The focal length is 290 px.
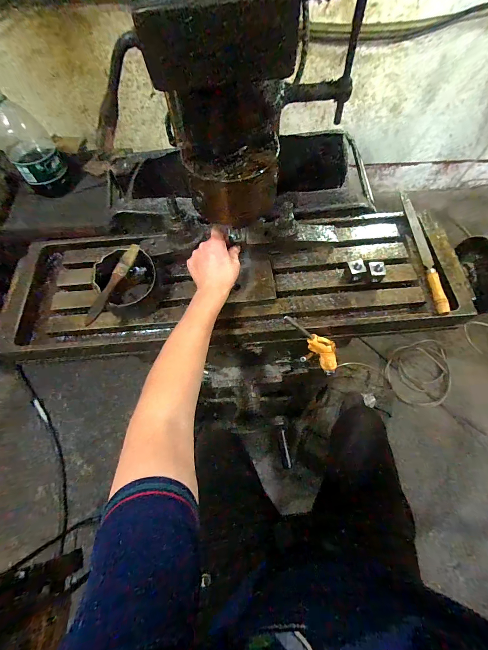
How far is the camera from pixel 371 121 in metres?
1.433

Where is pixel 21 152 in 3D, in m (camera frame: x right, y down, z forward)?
(-0.857, -0.666, 1.133)

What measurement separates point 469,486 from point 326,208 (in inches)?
50.89

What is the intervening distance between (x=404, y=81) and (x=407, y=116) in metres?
0.157

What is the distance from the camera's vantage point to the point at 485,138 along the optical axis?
5.155ft

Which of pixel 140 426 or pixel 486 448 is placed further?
pixel 486 448

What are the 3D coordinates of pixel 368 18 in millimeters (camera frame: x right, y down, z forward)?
(474, -1169, 1120)

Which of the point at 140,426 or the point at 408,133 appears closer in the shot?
the point at 140,426

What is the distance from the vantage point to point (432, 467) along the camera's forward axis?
1218 millimetres

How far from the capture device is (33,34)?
44.45 inches

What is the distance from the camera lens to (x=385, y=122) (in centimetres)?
143.9

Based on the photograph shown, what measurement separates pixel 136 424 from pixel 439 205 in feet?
7.239

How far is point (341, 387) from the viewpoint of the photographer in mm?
1116

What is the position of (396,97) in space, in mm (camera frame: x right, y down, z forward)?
(703, -1051, 1358)

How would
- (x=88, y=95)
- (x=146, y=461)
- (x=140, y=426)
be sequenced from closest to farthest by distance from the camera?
1. (x=146, y=461)
2. (x=140, y=426)
3. (x=88, y=95)

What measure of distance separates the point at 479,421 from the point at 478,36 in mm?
1601

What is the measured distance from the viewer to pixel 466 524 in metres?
1.125

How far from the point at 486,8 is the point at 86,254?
67.00 inches

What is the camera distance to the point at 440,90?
1351 mm

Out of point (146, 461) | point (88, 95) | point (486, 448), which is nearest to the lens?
point (146, 461)

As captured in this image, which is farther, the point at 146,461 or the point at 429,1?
the point at 429,1

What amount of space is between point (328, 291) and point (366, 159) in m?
1.485

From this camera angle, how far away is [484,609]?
994mm
